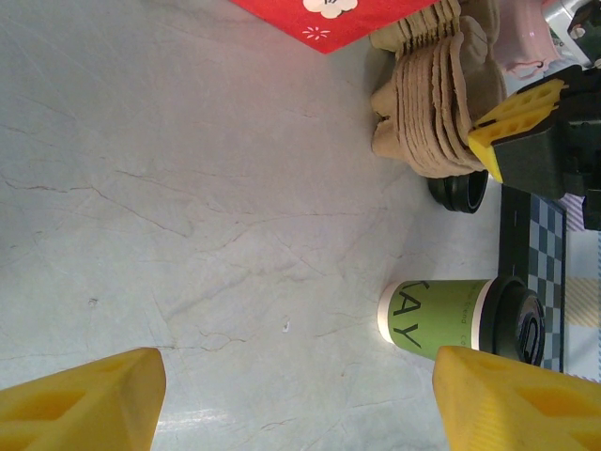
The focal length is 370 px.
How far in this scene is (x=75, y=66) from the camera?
0.630ft

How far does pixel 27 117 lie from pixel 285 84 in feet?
0.57

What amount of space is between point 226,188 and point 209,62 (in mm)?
84

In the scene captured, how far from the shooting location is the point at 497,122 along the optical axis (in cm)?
24.7

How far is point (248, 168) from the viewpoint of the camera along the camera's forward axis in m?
0.26

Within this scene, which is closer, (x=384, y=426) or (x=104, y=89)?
(x=104, y=89)

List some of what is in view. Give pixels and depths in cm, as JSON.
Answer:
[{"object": "coffee", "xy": [441, 317], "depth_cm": 29.6}]

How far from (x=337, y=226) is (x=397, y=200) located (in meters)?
0.10

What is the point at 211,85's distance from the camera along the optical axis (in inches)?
9.63

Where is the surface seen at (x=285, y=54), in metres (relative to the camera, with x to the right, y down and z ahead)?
(-0.008, -0.135, 0.287)

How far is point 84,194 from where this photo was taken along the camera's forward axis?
0.19 metres

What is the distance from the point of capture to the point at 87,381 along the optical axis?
7.2cm

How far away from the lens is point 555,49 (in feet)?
1.24

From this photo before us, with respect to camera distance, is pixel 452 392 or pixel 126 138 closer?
pixel 452 392

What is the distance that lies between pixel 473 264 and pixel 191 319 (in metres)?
0.40

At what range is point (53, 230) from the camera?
0.18 meters

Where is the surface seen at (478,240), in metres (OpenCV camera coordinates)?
(0.252, 0.018, 0.505)

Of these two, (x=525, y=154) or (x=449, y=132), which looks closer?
(x=525, y=154)
